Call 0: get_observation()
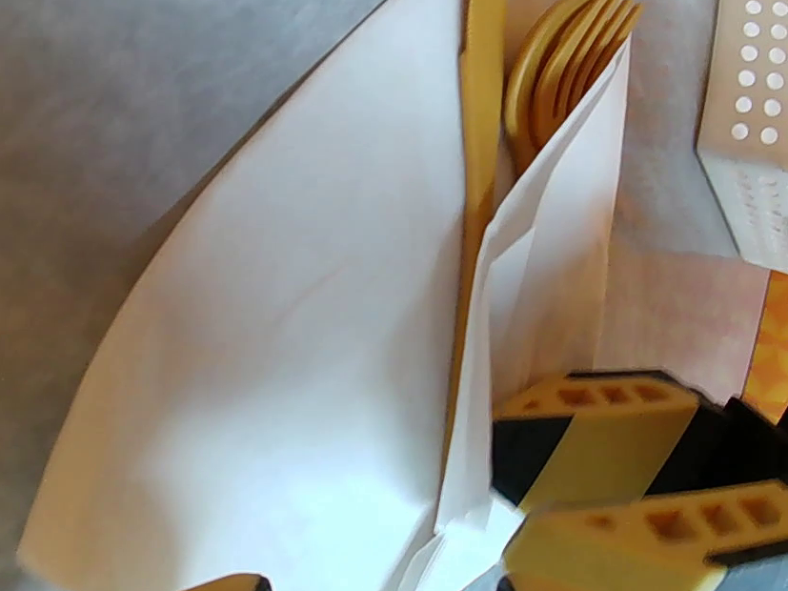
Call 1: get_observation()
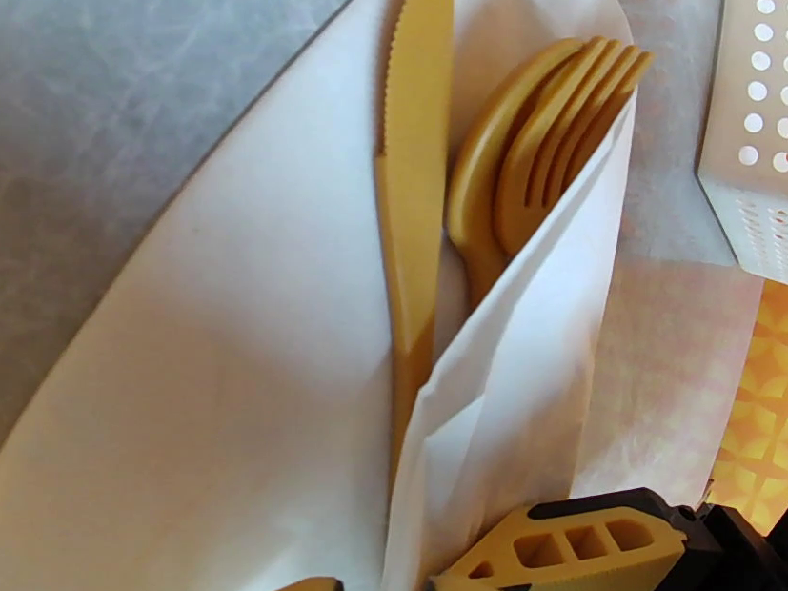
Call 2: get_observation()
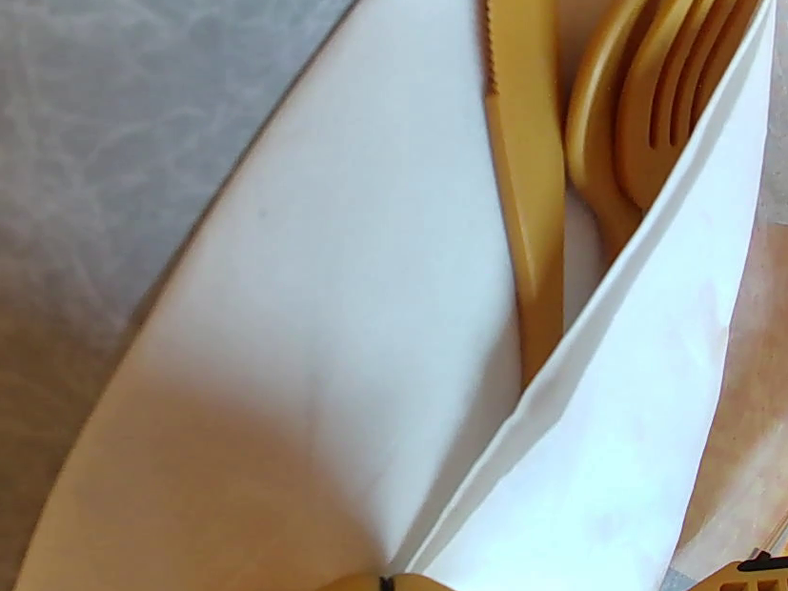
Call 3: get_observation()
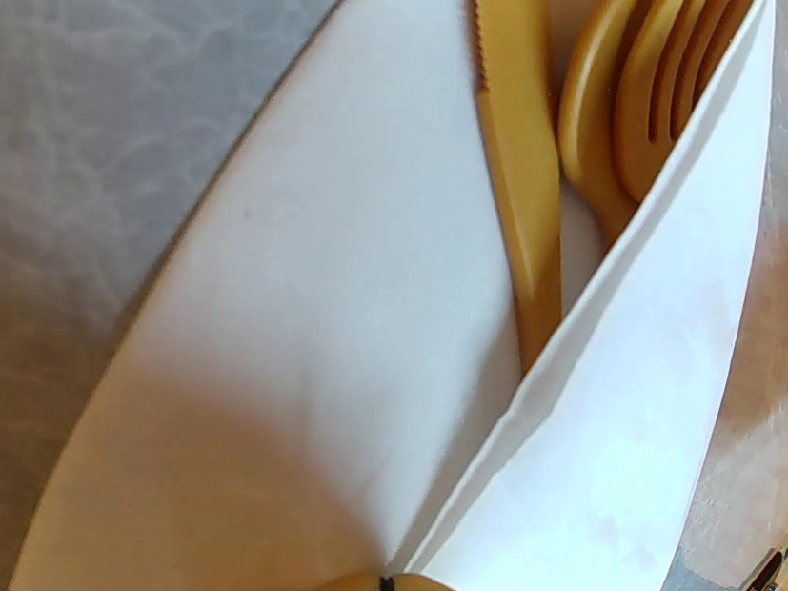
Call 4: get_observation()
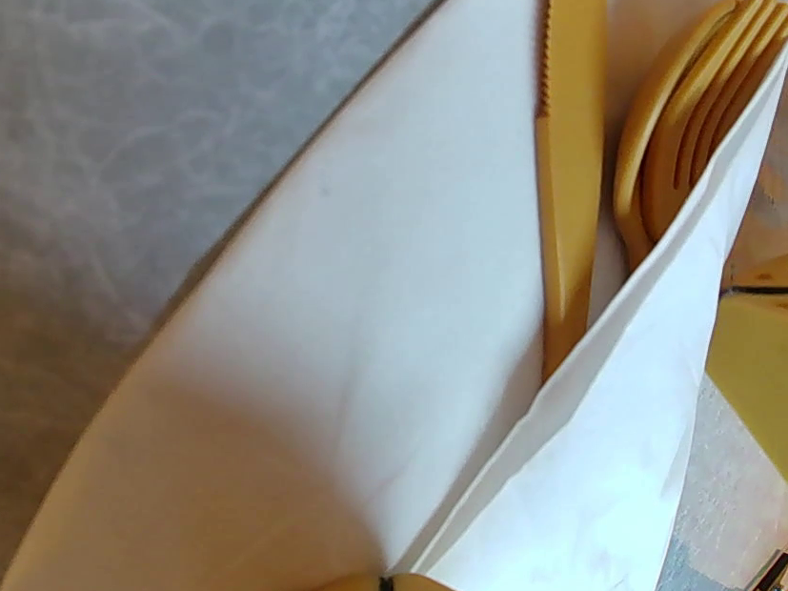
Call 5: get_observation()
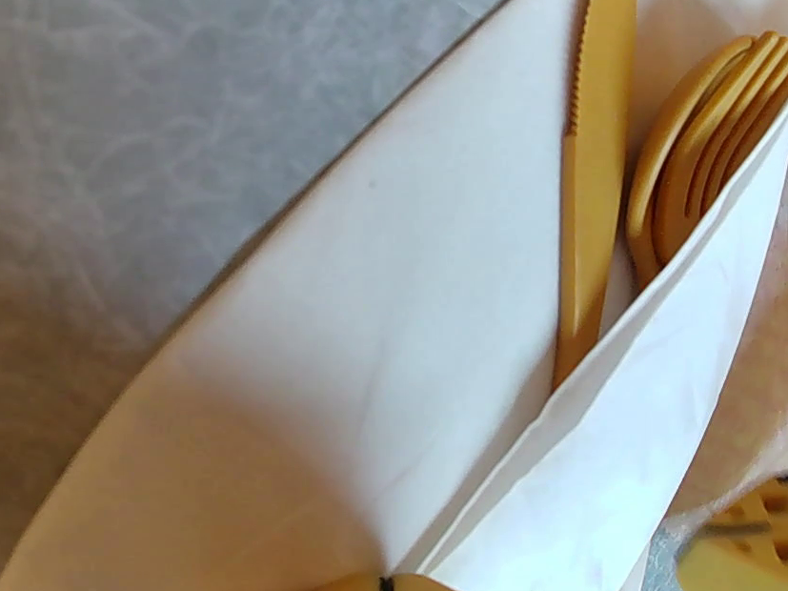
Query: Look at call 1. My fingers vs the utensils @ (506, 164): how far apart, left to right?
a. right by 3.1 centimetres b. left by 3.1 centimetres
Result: a. right by 3.1 centimetres
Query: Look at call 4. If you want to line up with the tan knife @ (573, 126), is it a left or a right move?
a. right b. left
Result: a. right
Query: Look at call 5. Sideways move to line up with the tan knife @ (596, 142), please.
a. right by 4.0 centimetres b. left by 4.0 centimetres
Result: a. right by 4.0 centimetres
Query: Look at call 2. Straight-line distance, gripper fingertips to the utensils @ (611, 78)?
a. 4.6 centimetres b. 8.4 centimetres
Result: b. 8.4 centimetres
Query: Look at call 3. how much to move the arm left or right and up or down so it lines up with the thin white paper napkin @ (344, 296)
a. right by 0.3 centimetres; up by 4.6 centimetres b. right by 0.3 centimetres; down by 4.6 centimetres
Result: a. right by 0.3 centimetres; up by 4.6 centimetres
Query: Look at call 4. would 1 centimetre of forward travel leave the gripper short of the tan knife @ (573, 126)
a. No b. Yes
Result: b. Yes
